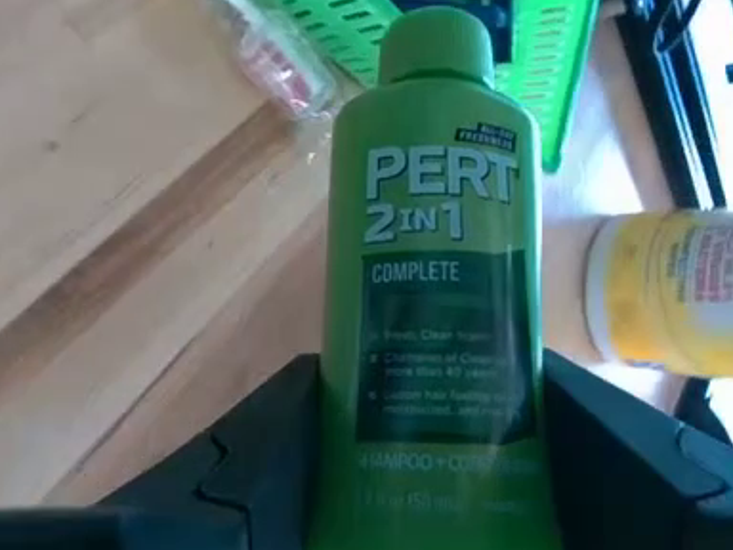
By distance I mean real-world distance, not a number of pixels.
How much distance lies between point column 661, row 186 and point column 189, row 220, point to point? Roughly is fine. Answer: about 400 mm
How much distance lies between point column 224, row 390 and the green bottle near column 432, row 287, point to point? Roughly is fine. Answer: about 145 mm
How much distance lies between point column 205, row 226 and point column 413, row 388, point to point? Roughly is fine. Answer: about 141 mm
How much distance lies between point column 315, row 465 and point column 90, row 121, point to point? Roughly is fine. Answer: about 139 mm
which of point column 189, row 220 and the green bottle near column 432, row 287 does the camera see from farther away Answer: point column 189, row 220
farther from camera: point column 90, row 121 or point column 224, row 390? Answer: point column 224, row 390
what depth is point column 205, row 226 at
Roughly is fine. Answer: about 209 mm
How far away does point column 315, row 465 sit from the point where this was shot? Roughly is fine. Answer: about 91 mm
